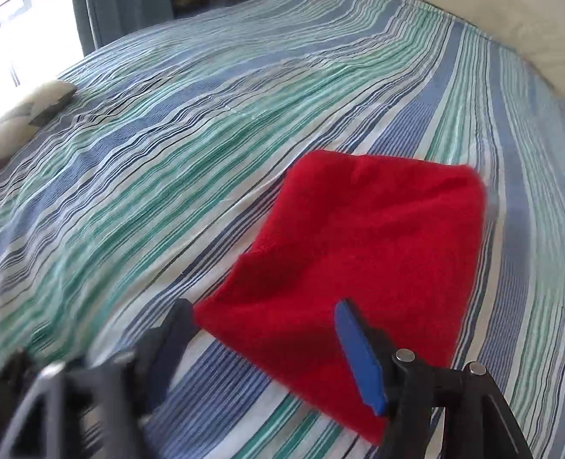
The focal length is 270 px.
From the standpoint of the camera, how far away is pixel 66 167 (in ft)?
0.881

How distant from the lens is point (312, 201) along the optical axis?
21.2 centimetres

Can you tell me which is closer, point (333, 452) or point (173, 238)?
point (333, 452)

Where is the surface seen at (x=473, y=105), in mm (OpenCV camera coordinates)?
(484, -309, 487)

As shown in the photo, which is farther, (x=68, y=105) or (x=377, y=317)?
(x=68, y=105)

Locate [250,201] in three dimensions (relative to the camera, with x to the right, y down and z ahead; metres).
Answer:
(-0.029, -0.026, 0.247)

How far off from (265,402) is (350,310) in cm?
9.9

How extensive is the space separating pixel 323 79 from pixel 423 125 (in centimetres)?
19.2

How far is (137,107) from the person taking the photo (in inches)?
13.97

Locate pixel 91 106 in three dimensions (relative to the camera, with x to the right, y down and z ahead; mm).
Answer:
(-360, -241, 373)

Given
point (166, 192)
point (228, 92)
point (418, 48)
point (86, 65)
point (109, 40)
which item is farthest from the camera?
point (109, 40)

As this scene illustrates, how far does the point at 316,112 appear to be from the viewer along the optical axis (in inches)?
13.45

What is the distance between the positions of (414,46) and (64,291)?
3.803 ft

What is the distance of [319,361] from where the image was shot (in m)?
0.147

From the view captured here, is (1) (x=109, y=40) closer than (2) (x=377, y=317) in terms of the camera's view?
No

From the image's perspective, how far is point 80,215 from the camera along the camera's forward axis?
0.731 feet

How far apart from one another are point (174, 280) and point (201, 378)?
0.079 m

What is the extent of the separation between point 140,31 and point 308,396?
1.185 metres

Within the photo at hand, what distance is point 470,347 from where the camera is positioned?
0.549ft

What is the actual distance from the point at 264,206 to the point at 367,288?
4.74 inches

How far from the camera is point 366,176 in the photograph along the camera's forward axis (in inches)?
9.05

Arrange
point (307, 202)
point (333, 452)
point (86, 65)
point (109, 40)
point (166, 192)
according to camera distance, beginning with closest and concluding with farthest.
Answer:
point (333, 452)
point (307, 202)
point (166, 192)
point (86, 65)
point (109, 40)

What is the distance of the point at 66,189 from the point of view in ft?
0.806
